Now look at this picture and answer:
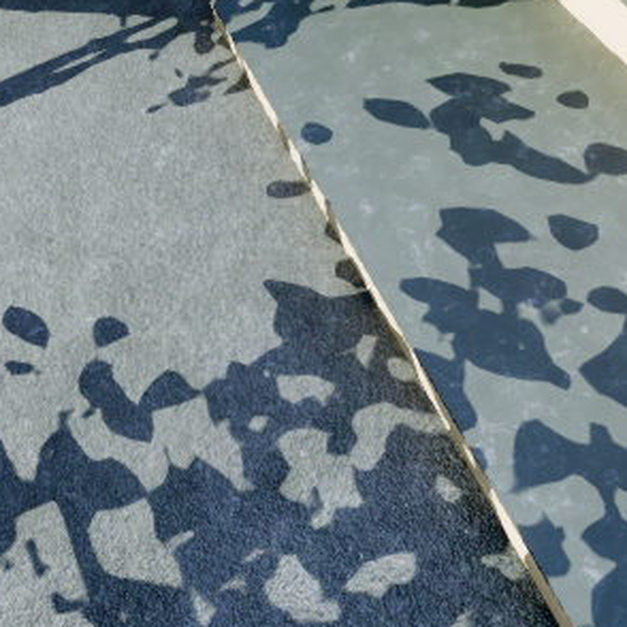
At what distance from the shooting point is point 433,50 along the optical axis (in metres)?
2.17

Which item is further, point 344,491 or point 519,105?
point 519,105

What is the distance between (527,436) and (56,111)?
76.0 inches

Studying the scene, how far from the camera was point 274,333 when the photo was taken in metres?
2.01

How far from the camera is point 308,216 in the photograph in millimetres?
2146

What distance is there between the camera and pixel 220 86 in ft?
7.85

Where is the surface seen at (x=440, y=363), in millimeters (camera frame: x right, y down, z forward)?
(305, 109, 1777)

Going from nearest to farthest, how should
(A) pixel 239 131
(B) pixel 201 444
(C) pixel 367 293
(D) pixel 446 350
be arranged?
(D) pixel 446 350 → (B) pixel 201 444 → (C) pixel 367 293 → (A) pixel 239 131

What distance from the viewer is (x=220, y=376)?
6.48ft

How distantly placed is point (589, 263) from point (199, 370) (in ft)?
3.56

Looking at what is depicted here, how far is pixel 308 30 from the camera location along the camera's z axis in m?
2.26

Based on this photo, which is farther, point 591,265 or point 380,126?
point 380,126

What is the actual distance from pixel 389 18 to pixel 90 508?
178cm

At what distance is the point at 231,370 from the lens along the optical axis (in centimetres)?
198

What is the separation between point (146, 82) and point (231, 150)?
0.50m

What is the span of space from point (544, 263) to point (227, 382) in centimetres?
91

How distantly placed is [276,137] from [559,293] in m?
1.03

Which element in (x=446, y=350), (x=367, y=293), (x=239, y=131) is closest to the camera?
(x=446, y=350)

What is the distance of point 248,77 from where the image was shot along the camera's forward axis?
2359mm

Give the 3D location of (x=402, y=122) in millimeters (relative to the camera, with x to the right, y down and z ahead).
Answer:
(269, -594, 2069)

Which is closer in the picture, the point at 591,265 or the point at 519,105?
the point at 591,265

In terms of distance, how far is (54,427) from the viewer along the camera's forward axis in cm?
196

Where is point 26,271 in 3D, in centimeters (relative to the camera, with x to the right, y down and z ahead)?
(-95, -14, 217)
